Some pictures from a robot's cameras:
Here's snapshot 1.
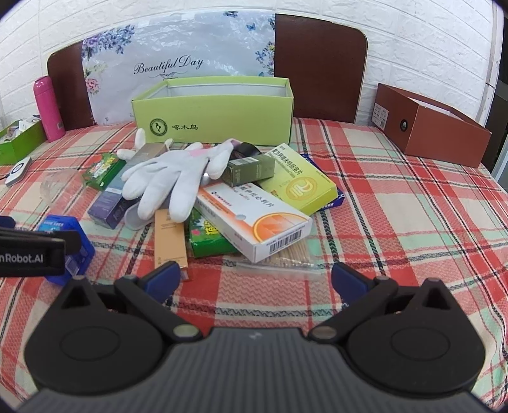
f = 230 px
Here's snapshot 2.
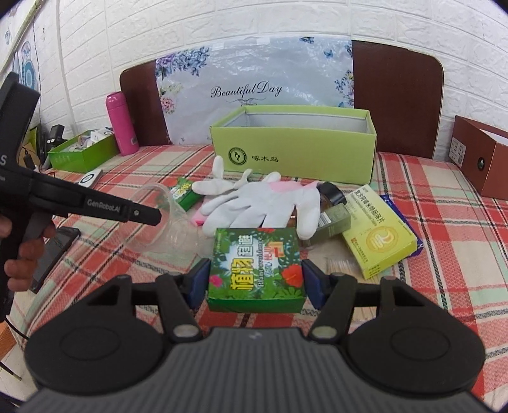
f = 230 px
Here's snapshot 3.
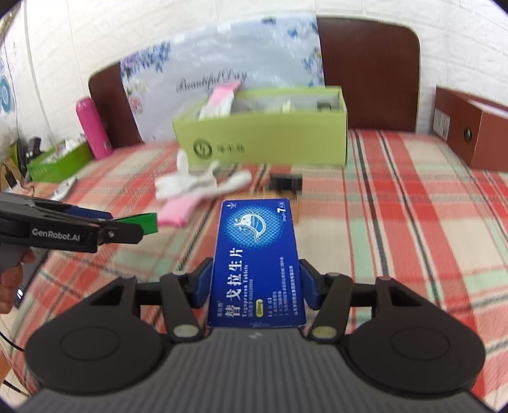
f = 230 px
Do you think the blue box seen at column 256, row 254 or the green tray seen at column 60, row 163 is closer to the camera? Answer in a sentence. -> The blue box is the nearer one.
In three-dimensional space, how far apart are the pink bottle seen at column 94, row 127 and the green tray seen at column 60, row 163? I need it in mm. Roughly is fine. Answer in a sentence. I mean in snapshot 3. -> It comes to 142 millimeters.
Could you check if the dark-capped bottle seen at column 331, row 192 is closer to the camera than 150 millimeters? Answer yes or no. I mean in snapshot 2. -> no
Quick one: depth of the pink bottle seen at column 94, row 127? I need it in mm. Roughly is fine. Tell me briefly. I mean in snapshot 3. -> About 536 millimeters.
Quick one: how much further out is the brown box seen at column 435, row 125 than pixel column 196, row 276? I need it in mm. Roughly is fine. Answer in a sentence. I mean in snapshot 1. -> The brown box seen at column 435, row 125 is farther by 143 millimeters.
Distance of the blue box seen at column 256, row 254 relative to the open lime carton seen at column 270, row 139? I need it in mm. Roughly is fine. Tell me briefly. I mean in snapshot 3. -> 248 millimeters
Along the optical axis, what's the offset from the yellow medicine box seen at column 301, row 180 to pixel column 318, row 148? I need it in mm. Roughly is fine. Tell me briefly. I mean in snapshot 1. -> Roughly 137 millimeters farther from the camera.
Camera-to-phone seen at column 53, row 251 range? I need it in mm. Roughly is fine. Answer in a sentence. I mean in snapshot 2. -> It's roughly 278 millimeters from the lens.
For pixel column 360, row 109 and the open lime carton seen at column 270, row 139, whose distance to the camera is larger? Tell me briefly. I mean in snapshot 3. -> Farther: pixel column 360, row 109
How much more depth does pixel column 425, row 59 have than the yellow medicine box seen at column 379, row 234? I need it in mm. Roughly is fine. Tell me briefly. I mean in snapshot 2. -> Around 99 millimeters deeper.
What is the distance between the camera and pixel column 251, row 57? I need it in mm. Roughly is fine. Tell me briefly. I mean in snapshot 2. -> Looks like 447 millimeters.
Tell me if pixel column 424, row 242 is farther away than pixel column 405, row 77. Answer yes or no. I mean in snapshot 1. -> no
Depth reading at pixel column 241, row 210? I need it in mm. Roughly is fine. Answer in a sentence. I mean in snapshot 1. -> It's 216 millimeters away.
